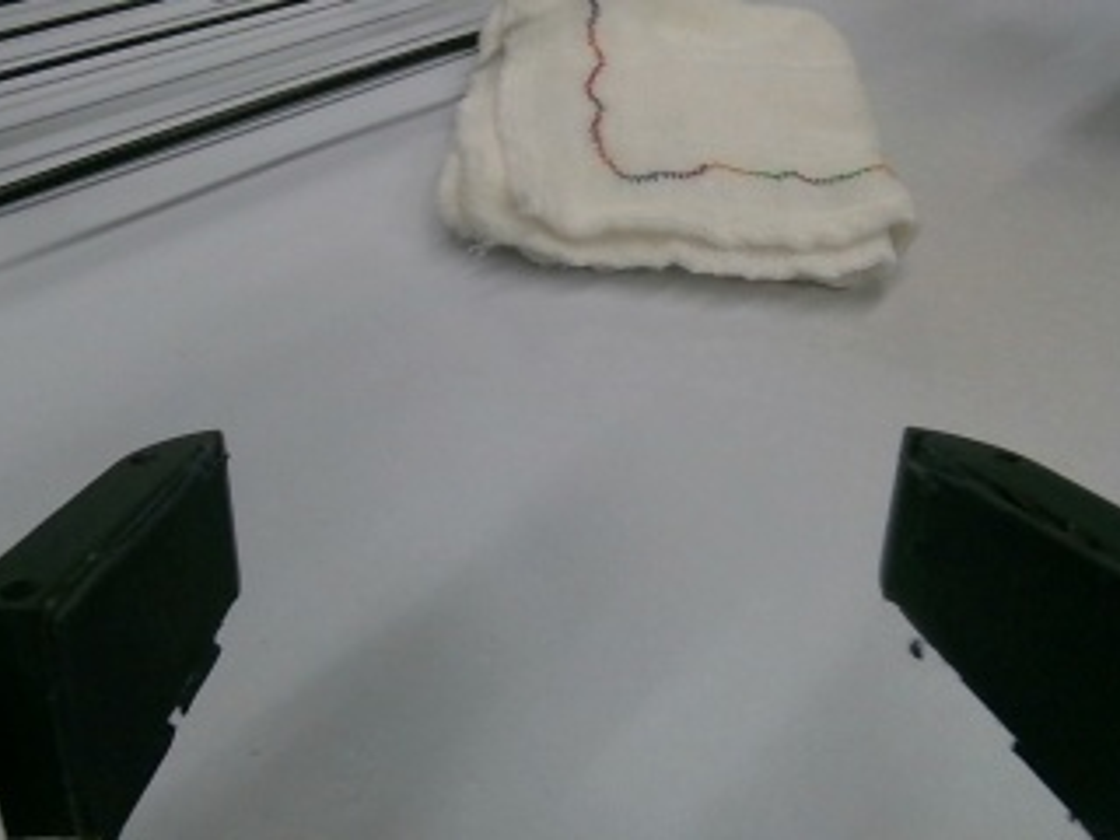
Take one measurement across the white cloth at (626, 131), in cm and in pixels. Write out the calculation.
Actual span ≈ 13.0 cm
Edges: (460, 119), (876, 149)
Span in the image = √((876 − 460)² + (149 − 119)²) = 417 px
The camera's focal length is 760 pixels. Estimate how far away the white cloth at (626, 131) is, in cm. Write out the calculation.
Distance from the camera = focal length × actual span / span in the image = 760 × 13.0 / 417 = 23.7 cm
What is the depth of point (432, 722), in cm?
13.8
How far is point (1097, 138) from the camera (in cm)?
29.0
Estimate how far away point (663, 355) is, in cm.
19.8
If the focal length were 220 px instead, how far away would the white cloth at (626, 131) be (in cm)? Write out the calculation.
Distance from the camera = focal length × actual span / span in the image = 220 × 13.0 / 417 = 6.9 cm
